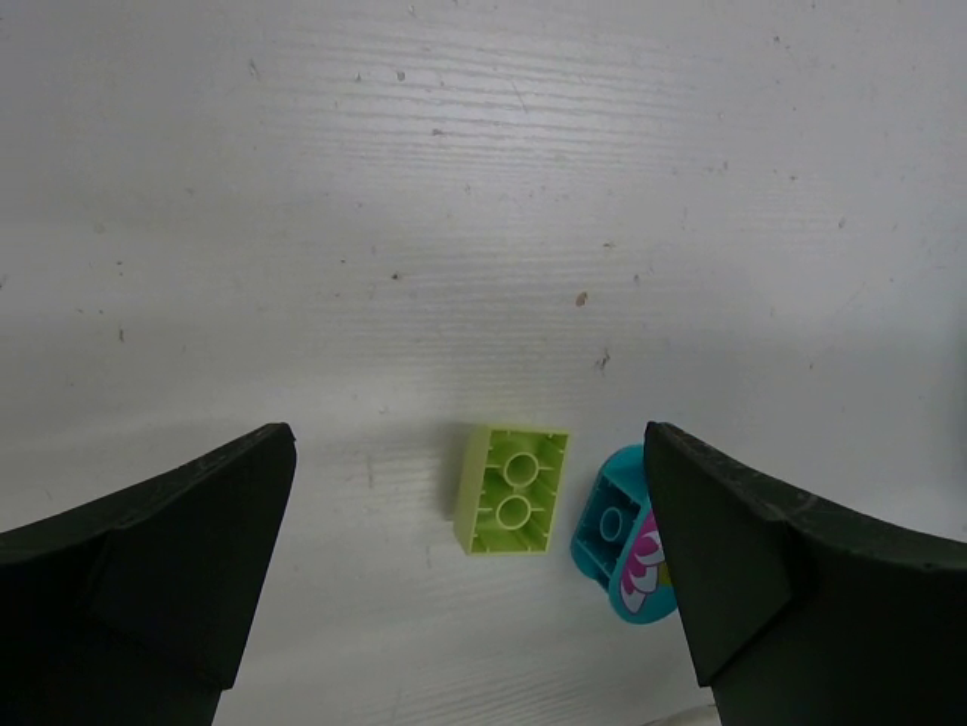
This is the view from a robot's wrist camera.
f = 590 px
Question: How far are the tips of the gripper jaws from the lime two-stud brick near (511,465)? In m, please.
Answer: 0.066m.

